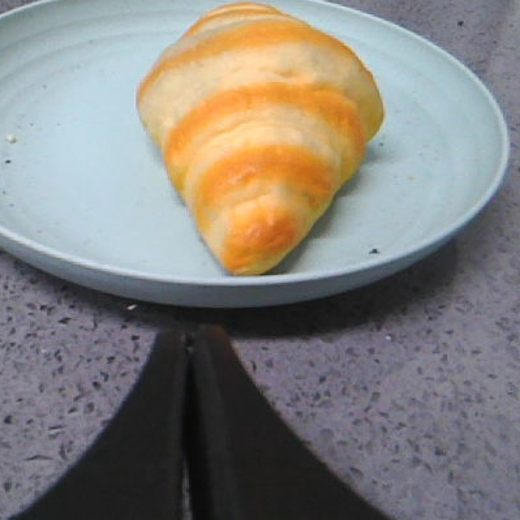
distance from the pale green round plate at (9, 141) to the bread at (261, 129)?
10.0 cm
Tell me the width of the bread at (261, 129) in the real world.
7.3 cm
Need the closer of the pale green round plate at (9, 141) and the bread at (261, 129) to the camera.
The bread
